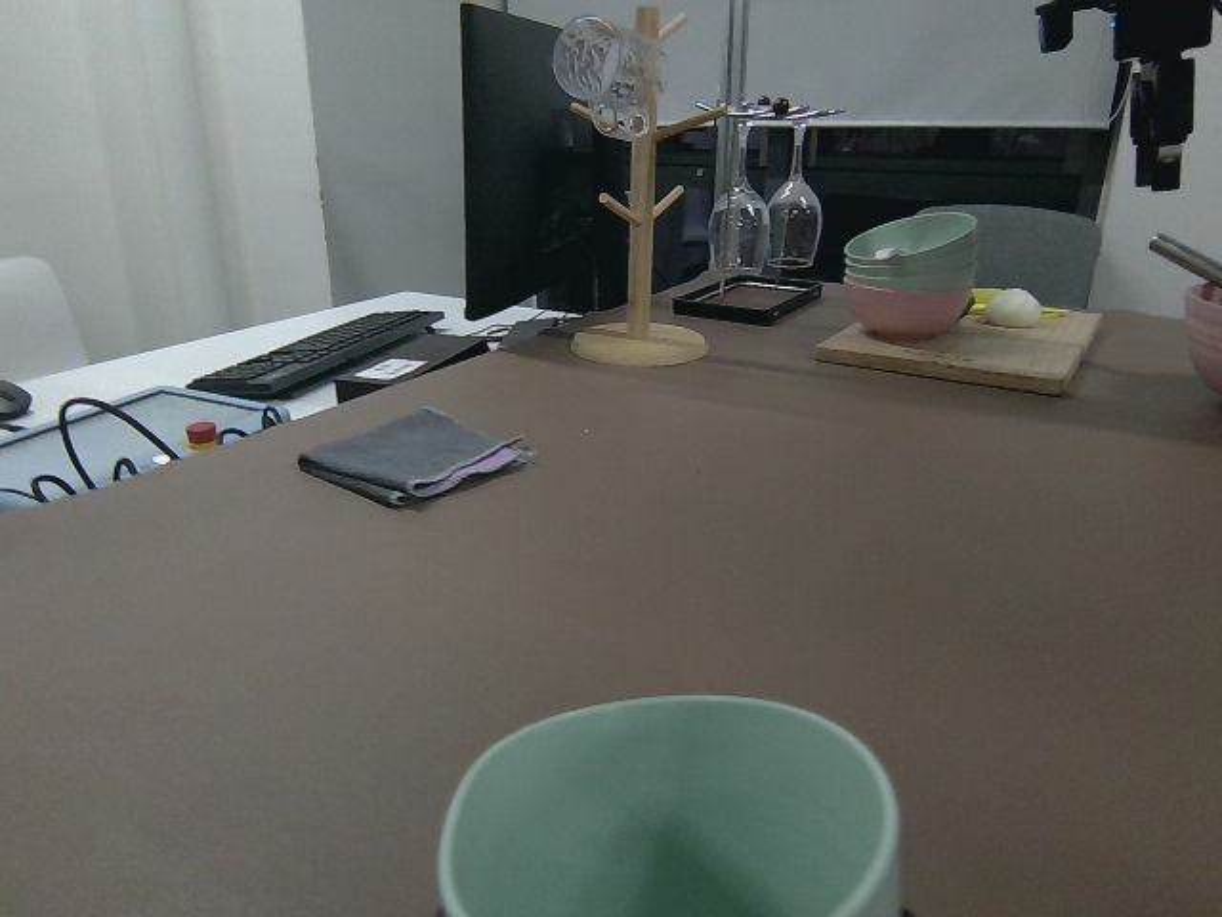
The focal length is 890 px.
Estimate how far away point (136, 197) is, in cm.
192.6
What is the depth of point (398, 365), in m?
1.027
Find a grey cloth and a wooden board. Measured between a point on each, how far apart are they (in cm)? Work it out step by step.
Grey cloth: at (417, 457), depth ≈ 63.5 cm
Wooden board: at (1037, 358), depth ≈ 88.9 cm
Offset across the image ≈ 57.4 cm
Depth offset = 88.9 - 63.5 = 25.4 cm
Distance = √(offset across the image² + depth offset²) = √(57.4² + 25.4²) = 62.8 cm
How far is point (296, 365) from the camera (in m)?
1.123
